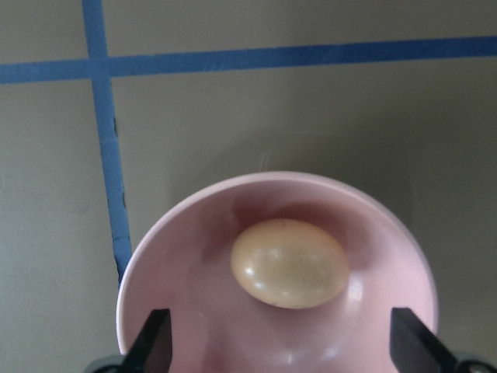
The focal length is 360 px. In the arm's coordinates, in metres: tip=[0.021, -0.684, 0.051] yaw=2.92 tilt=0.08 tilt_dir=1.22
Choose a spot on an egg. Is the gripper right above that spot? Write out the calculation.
Egg: pixel (289, 262)
Spot straight below the gripper: (276, 304)
Error right in the picture ≈ 0.006 m
Error up in the picture ≈ 0.021 m
Picture right, in the arm's axes = (cos(yaw), sin(yaw)) = (cos(2.92), sin(2.92)) = (-0.976, 0.220)
Picture up, in the arm's axes = (-sin(yaw), cos(yaw)) = (-0.220, -0.976)
Move = error right * picture right + error up * picture up = 0.006 * (-0.976, 0.220) + 0.021 * (-0.220, -0.976) = (-0.010, -0.019) m
New position = tip + move = (0.021, -0.684) + (-0.010, -0.019) = (0.011, -0.703) m
Distance to move = sqrt((-0.010)^2 + (-0.019)^2) = 0.021 m
Lined up (within 0.02 m)? 0.021 >= 0.02, so no
